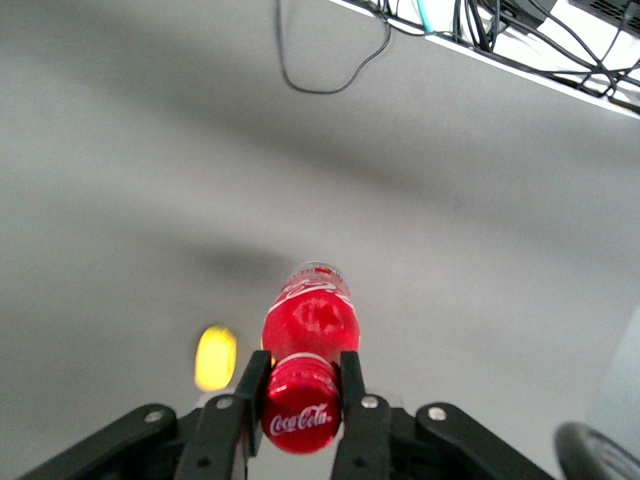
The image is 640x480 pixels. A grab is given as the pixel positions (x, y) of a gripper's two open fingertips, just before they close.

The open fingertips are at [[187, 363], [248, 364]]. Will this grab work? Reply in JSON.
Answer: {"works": true}

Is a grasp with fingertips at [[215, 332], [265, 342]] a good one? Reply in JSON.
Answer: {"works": false, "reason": "finger_hits_object"}

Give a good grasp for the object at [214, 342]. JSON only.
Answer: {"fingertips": [[193, 353], [243, 356]]}

